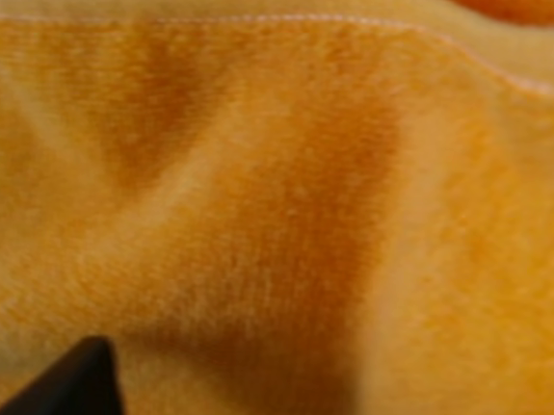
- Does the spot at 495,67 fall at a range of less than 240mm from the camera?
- Yes.
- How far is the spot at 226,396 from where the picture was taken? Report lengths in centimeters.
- Around 13.5cm.
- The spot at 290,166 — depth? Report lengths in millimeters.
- Around 121mm.
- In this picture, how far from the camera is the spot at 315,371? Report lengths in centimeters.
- Around 12.9cm.
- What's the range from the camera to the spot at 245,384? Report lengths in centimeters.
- Around 13.3cm.
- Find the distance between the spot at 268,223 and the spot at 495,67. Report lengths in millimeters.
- Around 53mm.
